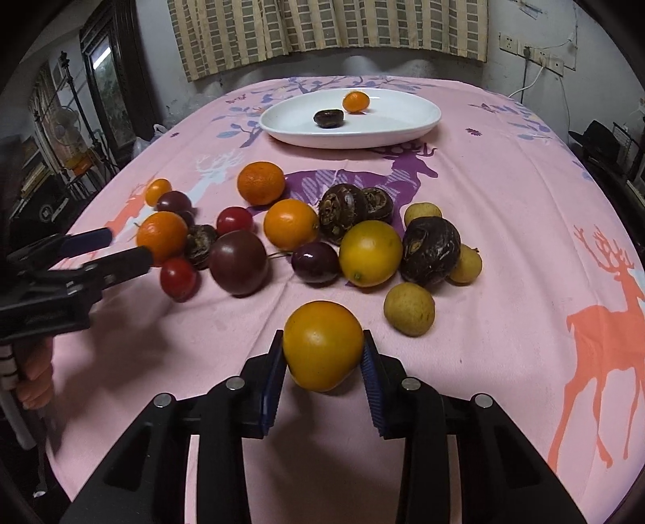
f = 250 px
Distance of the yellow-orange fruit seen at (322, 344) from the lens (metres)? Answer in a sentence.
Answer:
It's 0.096 m away.
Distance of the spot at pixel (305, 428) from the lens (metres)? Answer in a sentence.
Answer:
It's 0.108 m away.
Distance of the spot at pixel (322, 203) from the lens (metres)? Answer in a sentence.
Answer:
It's 0.166 m away.
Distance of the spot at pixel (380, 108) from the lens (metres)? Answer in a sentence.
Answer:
It's 0.334 m away.
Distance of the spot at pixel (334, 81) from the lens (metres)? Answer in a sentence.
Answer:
It's 0.483 m away.
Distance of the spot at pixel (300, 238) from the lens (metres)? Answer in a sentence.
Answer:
It's 0.159 m away.
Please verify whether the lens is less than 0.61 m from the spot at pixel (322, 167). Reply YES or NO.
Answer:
YES
